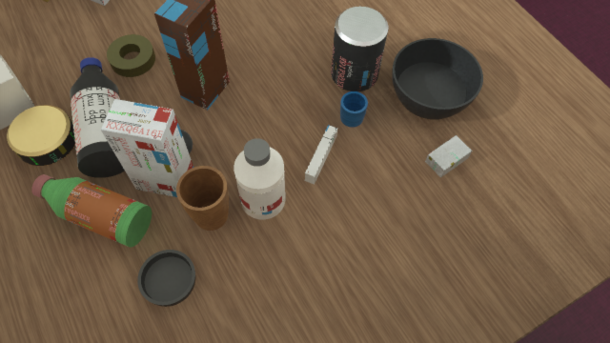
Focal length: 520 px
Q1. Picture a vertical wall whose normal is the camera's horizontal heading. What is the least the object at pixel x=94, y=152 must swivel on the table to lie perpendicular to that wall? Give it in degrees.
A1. ~18 degrees

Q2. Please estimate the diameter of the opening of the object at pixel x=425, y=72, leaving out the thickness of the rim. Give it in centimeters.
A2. ~12.6 cm

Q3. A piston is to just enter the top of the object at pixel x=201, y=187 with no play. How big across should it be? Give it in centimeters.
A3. ~5.3 cm

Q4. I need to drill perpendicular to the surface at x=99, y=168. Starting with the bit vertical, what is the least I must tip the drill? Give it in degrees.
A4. ~90 degrees

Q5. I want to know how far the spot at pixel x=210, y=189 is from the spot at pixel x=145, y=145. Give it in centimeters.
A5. ~11.7 cm

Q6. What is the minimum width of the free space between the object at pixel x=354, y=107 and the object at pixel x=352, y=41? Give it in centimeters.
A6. ~2.5 cm

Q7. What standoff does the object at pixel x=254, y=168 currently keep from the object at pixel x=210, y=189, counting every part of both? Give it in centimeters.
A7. ~1.2 cm

